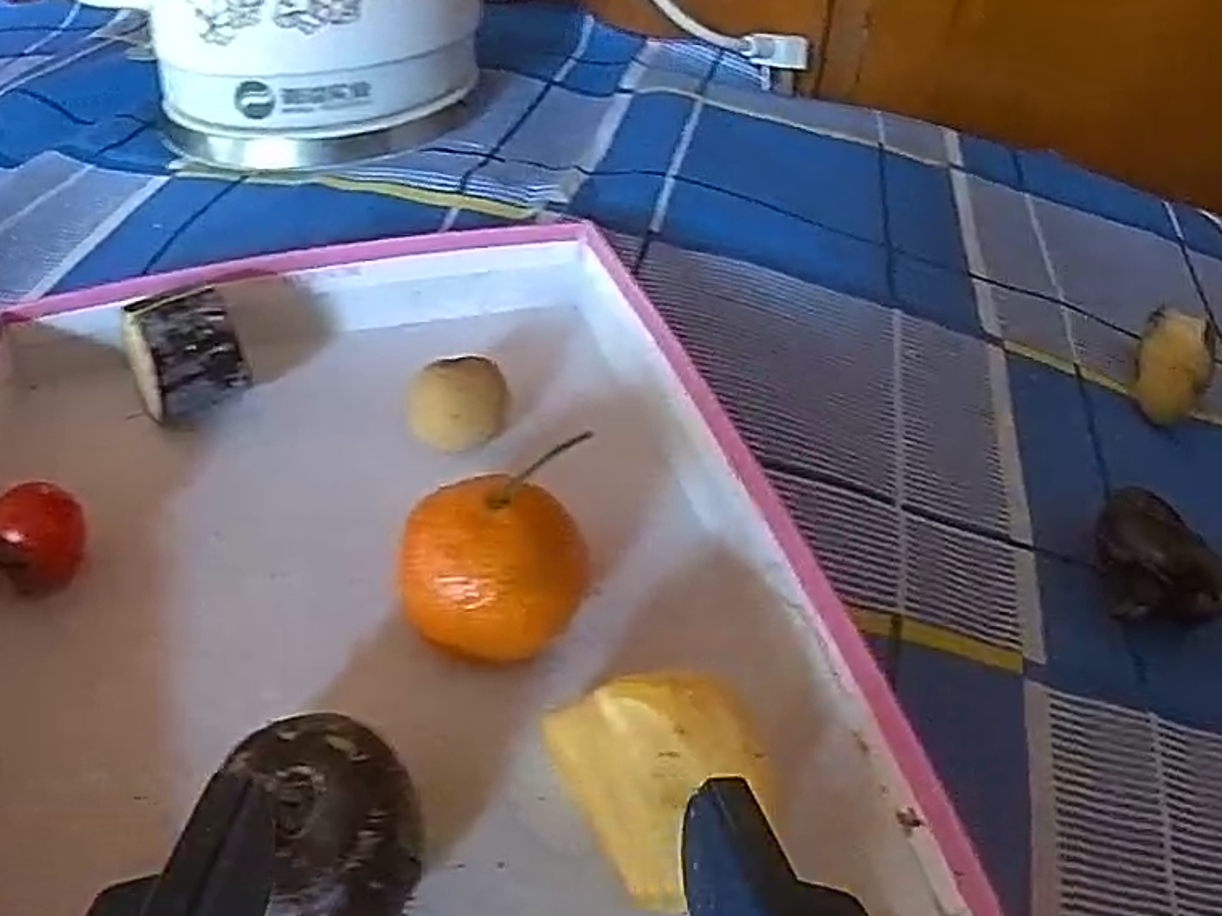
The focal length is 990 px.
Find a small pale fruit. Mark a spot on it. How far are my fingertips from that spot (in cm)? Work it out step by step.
Where the fingertips would meet: at (471, 793), depth ≈ 13.1 cm
Small pale fruit: at (459, 398), depth ≈ 25.5 cm
Ahead = object depth − fingertip depth = 25.5 − 13.1 = 12.4 cm
Right of the fingertips ≈ -0.3 cm
Down from the fingertips ≈ -7.0 cm
Straight-line distance = √(ahead² + right² + down²) = √(12.4² + (-0.3)² + (-7.0)²) = 14.2 cm
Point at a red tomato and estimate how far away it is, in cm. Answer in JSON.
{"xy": [39, 528], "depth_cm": 22.0}
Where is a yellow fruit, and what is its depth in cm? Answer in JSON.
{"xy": [646, 739], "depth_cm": 17.5}
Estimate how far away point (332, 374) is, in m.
0.291
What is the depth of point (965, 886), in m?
0.156
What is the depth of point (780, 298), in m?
0.331
